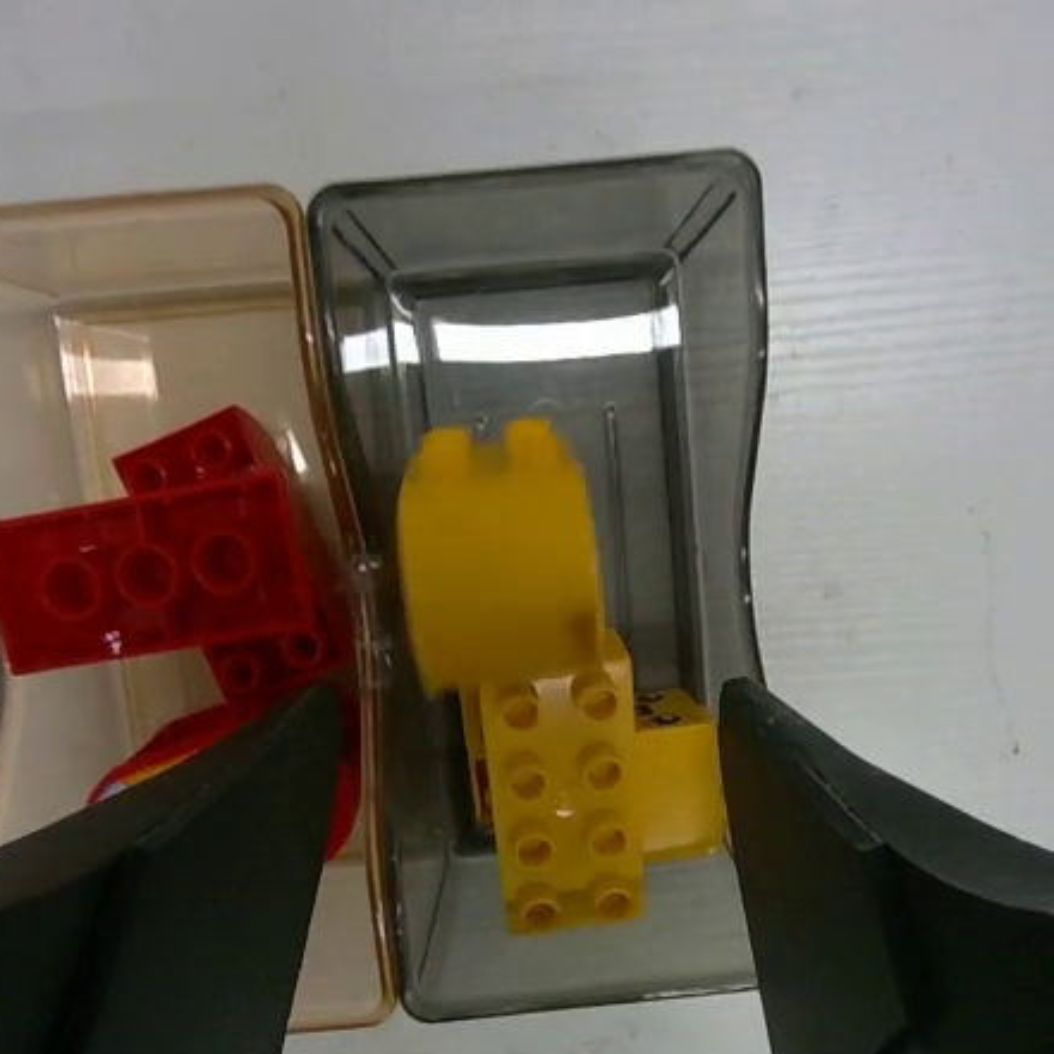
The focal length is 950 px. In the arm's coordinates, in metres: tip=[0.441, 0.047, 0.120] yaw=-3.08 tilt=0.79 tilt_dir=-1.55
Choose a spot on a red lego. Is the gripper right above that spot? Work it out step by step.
Red lego: at (135, 574)
Going straight down, the gripper lands at: (528, 665)
Error right in the picture: about -0.079 m
Error up in the picture: about 0.018 m
Picture right, in the arm's axes = (cos(yaw), sin(yaw)) = (cos(-3.08), sin(-3.08)) = (-0.998, -0.062)
Picture up, in the arm's axes = (-sin(yaw), cos(yaw)) = (0.062, -0.998)
Move = error right * picture right + error up * picture up = -0.079 * (-0.998, -0.062) + 0.018 * (0.062, -0.998) = (0.080, -0.013) m
Target = tip + move = (0.441, 0.047) + (0.080, -0.013) = (0.521, 0.034) m
Distance to move = sqrt(0.080^2 + (-0.013)^2) = 0.081 m
Lined up (within 0.02 m)? 0.081 >= 0.02, so no
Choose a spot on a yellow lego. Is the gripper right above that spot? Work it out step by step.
Yellow lego: at (495, 519)
Going straight down, the gripper lands at: (528, 665)
Error right in the picture: about -0.005 m
Error up in the picture: about 0.028 m
Picture right, in the arm's axes = (cos(yaw), sin(yaw)) = (cos(-3.08), sin(-3.08)) = (-0.998, -0.062)
Picture up, in the arm's axes = (-sin(yaw), cos(yaw)) = (0.062, -0.998)
Move = error right * picture right + error up * picture up = -0.005 * (-0.998, -0.062) + 0.028 * (0.062, -0.998) = (0.007, -0.028) m
Target = tip + move = (0.441, 0.047) + (0.007, -0.028) = (0.448, 0.019) m
Distance to move = sqrt(0.007^2 + (-0.028)^2) = 0.029 m
Lined up (within 0.02 m)? 0.029 >= 0.02, so no
